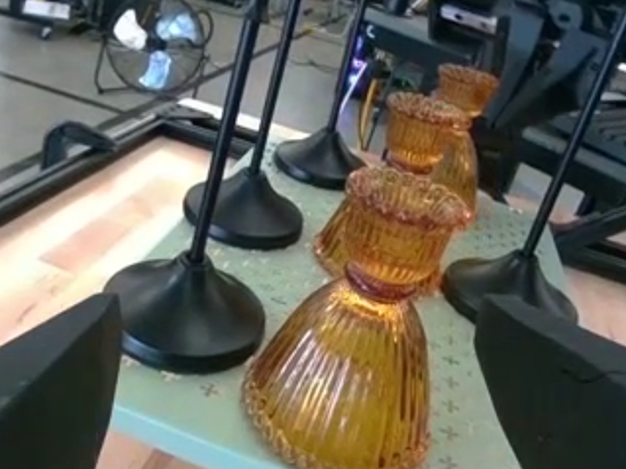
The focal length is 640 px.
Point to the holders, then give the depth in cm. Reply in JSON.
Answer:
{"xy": [367, 332], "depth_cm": 21.8}

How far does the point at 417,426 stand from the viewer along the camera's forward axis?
0.223 m

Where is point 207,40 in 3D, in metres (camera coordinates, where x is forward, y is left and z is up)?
(3.355, 0.579, 1.050)

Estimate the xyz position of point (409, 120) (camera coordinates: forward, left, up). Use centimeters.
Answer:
(30.3, -4.4, 5.4)

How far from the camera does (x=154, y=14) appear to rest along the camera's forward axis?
3299mm

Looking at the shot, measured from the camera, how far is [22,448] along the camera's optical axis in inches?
2.68

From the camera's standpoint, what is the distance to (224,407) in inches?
8.92

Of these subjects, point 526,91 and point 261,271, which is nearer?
point 261,271

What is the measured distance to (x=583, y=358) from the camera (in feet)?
0.277

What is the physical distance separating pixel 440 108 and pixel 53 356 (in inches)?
10.45

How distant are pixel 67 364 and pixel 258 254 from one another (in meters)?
0.249

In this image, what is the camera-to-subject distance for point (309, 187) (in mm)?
428

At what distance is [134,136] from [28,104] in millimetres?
2146

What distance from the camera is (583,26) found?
0.400m

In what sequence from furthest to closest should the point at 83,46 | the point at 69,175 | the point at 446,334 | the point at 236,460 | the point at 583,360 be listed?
the point at 83,46 > the point at 69,175 > the point at 446,334 > the point at 236,460 > the point at 583,360

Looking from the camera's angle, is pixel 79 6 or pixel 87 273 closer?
pixel 87 273

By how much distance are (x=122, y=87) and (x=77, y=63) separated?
31.4 centimetres

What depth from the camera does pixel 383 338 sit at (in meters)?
0.218
